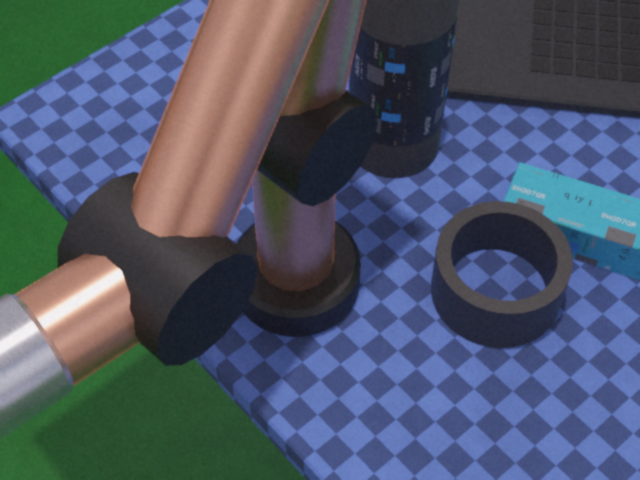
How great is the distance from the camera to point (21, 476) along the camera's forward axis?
5.252 ft

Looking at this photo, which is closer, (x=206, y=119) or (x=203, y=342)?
(x=206, y=119)

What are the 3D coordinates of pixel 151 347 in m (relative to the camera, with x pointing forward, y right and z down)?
(0.572, -0.085, 0.054)

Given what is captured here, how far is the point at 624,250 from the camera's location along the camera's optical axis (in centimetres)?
83.2

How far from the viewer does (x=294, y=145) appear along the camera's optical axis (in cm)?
65.8

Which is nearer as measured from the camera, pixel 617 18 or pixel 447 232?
pixel 447 232

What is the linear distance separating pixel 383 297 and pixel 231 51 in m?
0.333

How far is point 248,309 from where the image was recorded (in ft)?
2.681

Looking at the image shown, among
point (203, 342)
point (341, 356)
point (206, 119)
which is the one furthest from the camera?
point (341, 356)

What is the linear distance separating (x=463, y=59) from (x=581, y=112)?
0.358 ft

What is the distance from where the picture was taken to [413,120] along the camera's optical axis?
33.60 inches

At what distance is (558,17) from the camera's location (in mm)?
996

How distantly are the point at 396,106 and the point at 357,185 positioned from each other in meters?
0.090

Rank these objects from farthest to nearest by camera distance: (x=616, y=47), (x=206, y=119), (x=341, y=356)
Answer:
(x=616, y=47) → (x=341, y=356) → (x=206, y=119)

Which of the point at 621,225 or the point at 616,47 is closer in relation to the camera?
the point at 621,225

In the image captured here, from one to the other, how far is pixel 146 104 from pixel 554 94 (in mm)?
342

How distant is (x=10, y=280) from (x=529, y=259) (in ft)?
3.724

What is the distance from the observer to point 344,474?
764 mm

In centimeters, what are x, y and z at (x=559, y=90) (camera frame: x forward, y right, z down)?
(94.8, 20.0, -12.5)

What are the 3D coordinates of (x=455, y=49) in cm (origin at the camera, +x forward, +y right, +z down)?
(97.5, 11.7, -16.4)

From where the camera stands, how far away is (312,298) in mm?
803

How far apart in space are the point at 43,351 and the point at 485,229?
1.307ft

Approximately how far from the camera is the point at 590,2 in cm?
100.7
